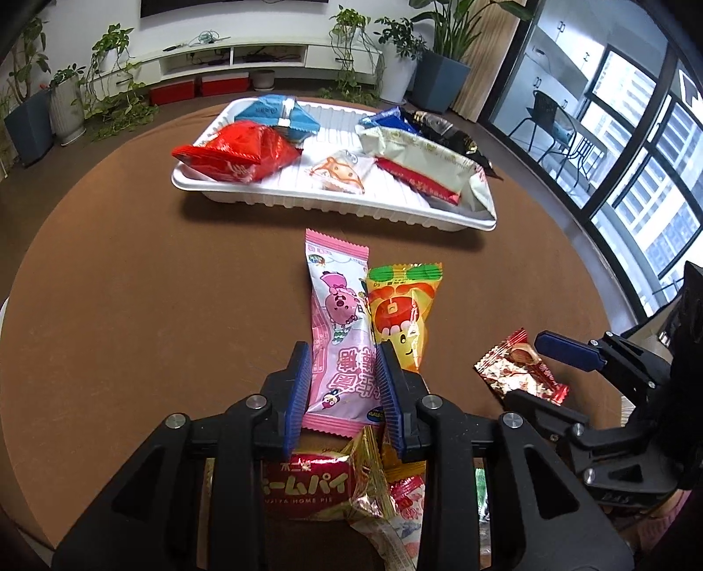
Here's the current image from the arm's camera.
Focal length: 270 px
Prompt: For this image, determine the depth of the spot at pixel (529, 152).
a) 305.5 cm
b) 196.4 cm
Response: b

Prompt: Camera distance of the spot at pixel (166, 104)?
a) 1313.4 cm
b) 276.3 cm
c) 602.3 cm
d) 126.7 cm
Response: d

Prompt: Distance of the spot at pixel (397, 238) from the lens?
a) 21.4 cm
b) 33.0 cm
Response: a

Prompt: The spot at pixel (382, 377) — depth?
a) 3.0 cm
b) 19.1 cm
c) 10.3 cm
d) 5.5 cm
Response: c

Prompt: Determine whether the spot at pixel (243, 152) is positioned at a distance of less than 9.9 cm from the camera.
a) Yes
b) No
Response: b

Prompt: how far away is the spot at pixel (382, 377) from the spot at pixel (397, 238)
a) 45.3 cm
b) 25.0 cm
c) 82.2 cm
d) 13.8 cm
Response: d

